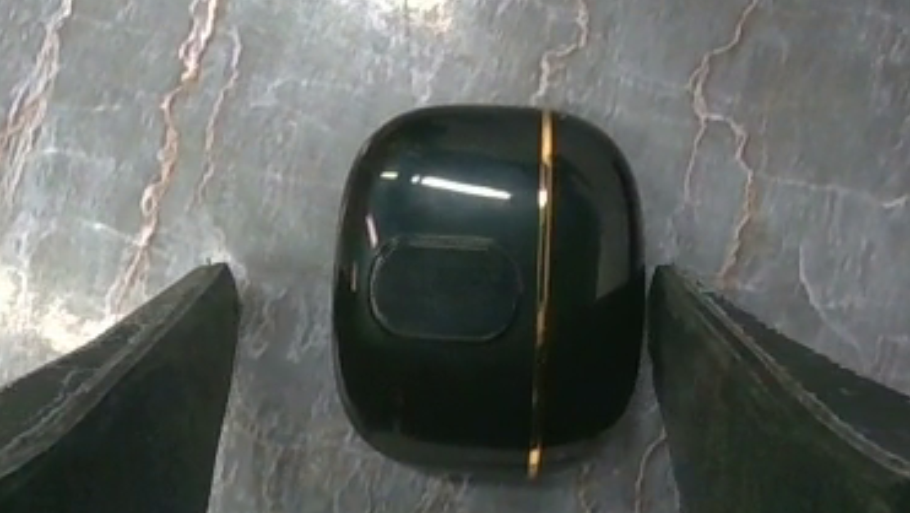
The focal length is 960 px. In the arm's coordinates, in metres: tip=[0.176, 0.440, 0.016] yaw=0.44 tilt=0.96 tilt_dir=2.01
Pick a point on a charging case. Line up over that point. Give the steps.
Charging case: at (486, 288)
Going straight down, the gripper lands at: (441, 302)
Gap right in the picture ≈ 0.006 m
Gap up in the picture ≈ 0.003 m
Picture right, in the arm's axes = (cos(yaw), sin(yaw)) = (cos(0.44), sin(0.44)) = (0.905, 0.426)
Picture up, in the arm's axes = (-sin(yaw), cos(yaw)) = (-0.426, 0.905)
Move = gap right × picture right + gap up × picture up = 0.006 × (0.905, 0.426) + 0.003 × (-0.426, 0.905) = (0.004, 0.005) m
Target = tip + move = (0.176, 0.440) + (0.004, 0.005) = (0.180, 0.445) m
Distance to move = √(0.004² + 0.005²) = 0.006 m
Lined up before the move (within 0.02 m)? 0.006 < 0.02, so yes
